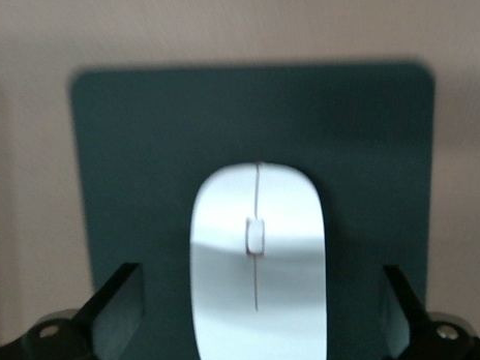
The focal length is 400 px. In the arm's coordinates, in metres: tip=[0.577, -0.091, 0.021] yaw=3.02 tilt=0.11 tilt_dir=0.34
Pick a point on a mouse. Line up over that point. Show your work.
Mouse: pixel (257, 234)
Spot straight below the gripper: (261, 287)
Error right in the image ≈ -0.001 m
Error up in the image ≈ 0.023 m
Image right, in the arm's axes = (cos(yaw), sin(yaw)) = (cos(3.02), sin(3.02)) = (-0.993, 0.121)
Image up, in the arm's axes = (-sin(yaw), cos(yaw)) = (-0.121, -0.993)
Move = error right * image right + error up * image up = -0.001 * (-0.993, 0.121) + 0.023 * (-0.121, -0.993) = (-0.002, -0.023) m
Goal = tip + move = (0.577, -0.091) + (-0.002, -0.023) = (0.575, -0.114) m
Length of the move = sqrt((-0.002)^2 + (-0.023)^2) = 0.023 m
Lined up already (within 0.02 m)? 0.023 >= 0.02, so no
